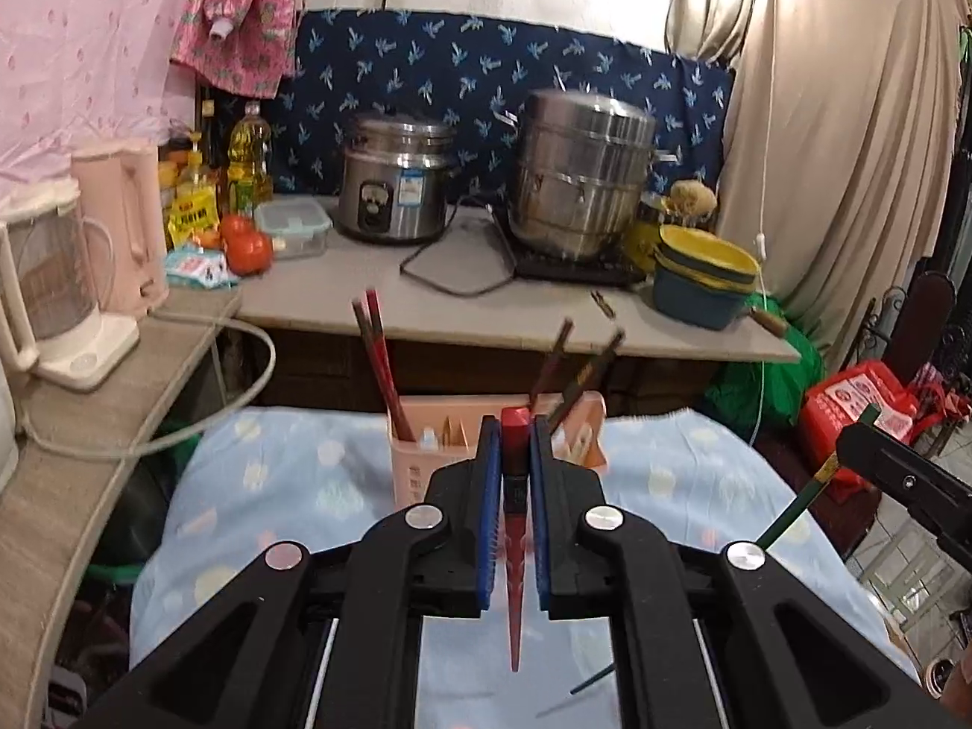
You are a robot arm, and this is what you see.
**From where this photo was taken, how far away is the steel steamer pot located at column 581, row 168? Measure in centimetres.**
81.2 centimetres

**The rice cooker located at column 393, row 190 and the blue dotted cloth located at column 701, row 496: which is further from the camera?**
the rice cooker

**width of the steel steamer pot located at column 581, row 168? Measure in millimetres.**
268 millimetres

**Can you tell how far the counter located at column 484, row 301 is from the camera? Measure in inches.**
31.2 inches

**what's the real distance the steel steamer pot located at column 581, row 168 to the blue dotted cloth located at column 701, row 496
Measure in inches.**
23.4 inches

